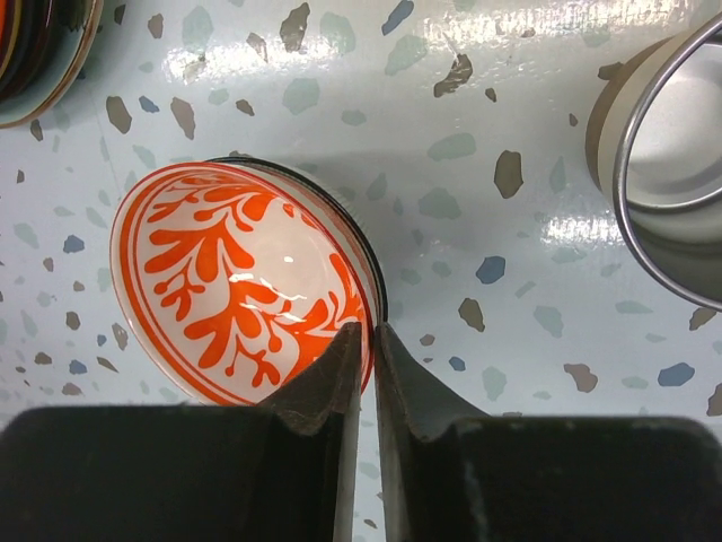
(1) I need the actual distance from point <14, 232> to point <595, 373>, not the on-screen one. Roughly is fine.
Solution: 36cm
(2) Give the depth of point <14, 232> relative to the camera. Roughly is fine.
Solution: 29cm
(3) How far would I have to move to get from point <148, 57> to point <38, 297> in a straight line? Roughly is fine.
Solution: 19cm
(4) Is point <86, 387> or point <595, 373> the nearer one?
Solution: point <595, 373>
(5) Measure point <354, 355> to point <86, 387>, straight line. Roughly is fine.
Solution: 31cm
